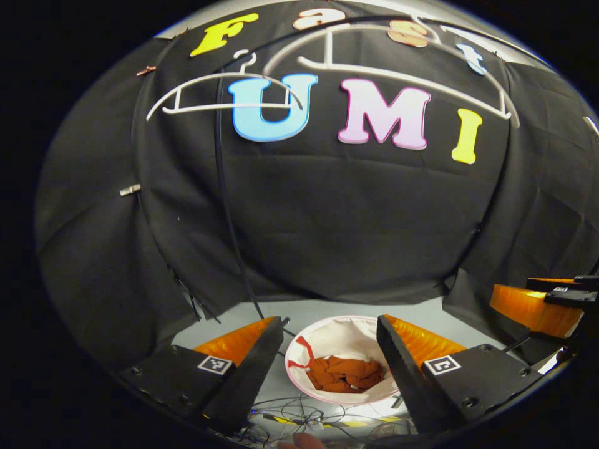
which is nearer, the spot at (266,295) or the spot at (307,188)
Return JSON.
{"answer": "spot at (307,188)"}
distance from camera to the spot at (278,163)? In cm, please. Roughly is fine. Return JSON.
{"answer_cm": 69}
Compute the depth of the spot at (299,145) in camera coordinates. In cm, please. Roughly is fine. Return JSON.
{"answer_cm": 65}
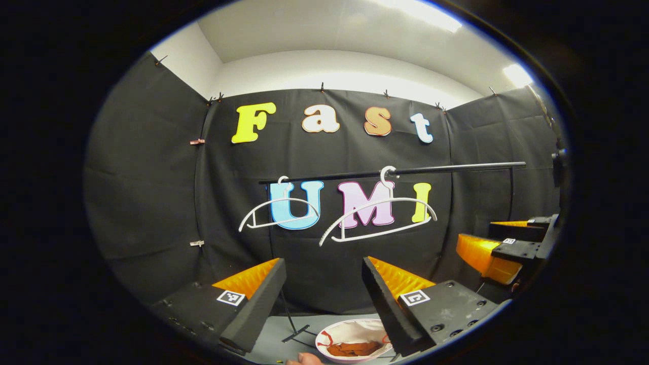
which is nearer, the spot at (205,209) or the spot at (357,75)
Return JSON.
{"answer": "spot at (205,209)"}
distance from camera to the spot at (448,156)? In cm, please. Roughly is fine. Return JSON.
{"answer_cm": 100}
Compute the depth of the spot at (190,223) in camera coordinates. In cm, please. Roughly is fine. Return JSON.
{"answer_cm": 71}
